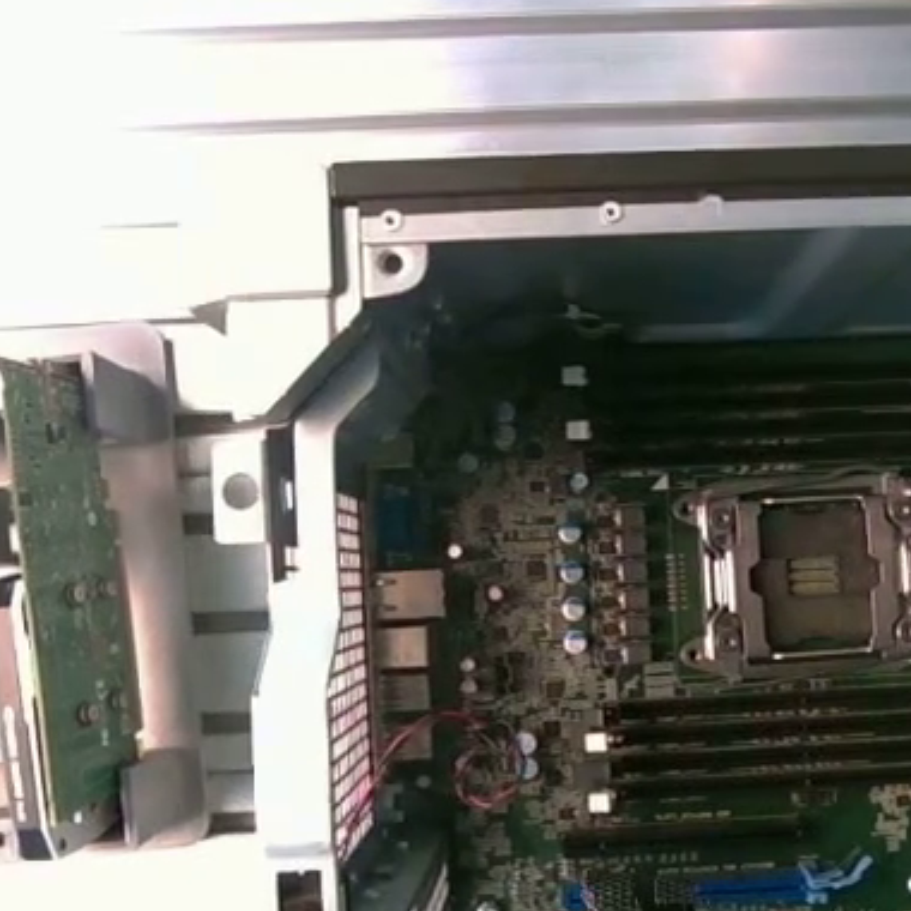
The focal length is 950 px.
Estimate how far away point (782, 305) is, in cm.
32.8
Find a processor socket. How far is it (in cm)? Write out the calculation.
Pixel: (816, 564)
Endpoints: (807, 479), (813, 671)
Size in the image = √((813 - 807)² + (671 - 479)²) = 192 px
Real size ≈ 7.3 cm
Distance = focal length · real size / size in the image = 950 · 7.3 / 192 = 36.1 cm
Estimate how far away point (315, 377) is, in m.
0.22
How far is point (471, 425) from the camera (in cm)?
36.2
